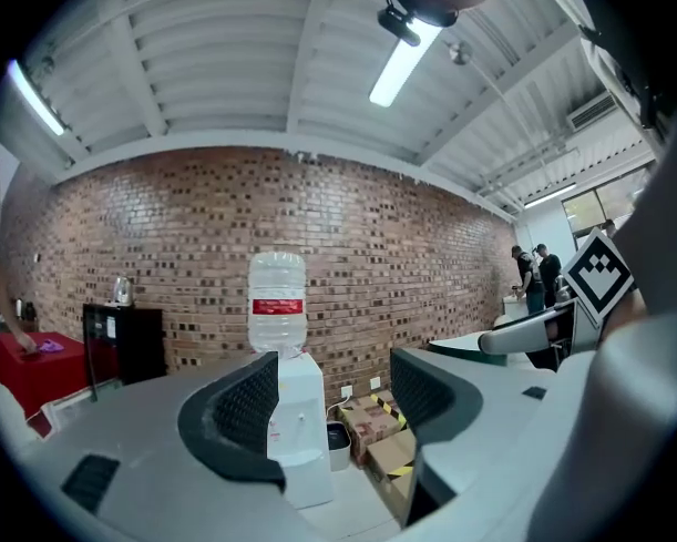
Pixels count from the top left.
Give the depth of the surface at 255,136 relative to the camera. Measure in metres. 1.25
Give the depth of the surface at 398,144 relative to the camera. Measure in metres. 1.81
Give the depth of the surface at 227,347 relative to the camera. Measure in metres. 0.95
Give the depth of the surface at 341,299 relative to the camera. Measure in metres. 1.27
